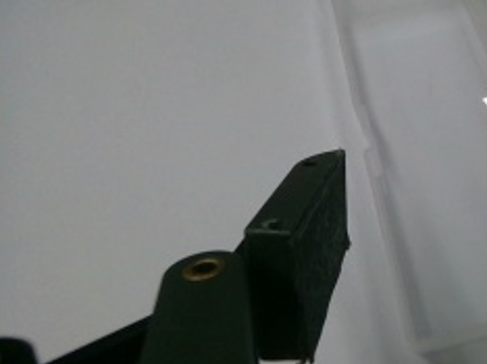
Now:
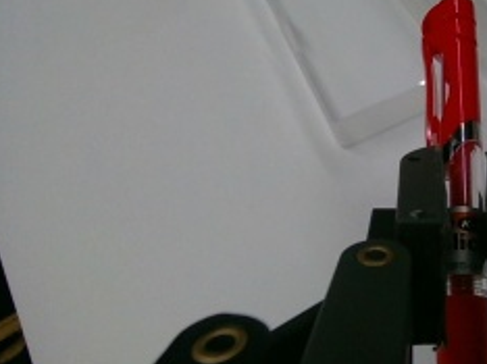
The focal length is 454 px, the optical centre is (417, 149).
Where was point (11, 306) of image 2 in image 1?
out of view
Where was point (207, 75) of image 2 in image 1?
[263, 181]
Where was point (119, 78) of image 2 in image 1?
[162, 157]
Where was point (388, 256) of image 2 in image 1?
on the gripper
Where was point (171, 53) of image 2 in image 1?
[228, 135]
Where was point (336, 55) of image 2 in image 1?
[426, 190]
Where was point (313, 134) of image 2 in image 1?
[380, 312]
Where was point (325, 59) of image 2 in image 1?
[412, 193]
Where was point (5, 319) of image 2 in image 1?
out of view
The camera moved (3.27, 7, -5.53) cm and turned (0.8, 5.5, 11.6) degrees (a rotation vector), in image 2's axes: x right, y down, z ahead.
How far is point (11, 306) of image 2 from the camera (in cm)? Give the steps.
Same point in image 1: out of view, so can't triangulate
Depth ~ 18.0 cm
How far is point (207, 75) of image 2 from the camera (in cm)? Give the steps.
Same point in image 1: (263, 181)
Lens distortion: small
Corrected for the turn = (263, 181) rotated by (-0.8, -5.5, -11.6) degrees = (223, 225)
Parallax in y = 225 - 75 = 150 px
Pixels from centre = 225 - 149 = 76 px
Depth = (focal length * move down - pixels from centre * move ahead) / parallax = (454 * 7 - 76 * (-5.53)) / 150 = (3178 - (-420.28)) / 150 = 3598.28 / 150 = 24.0 cm
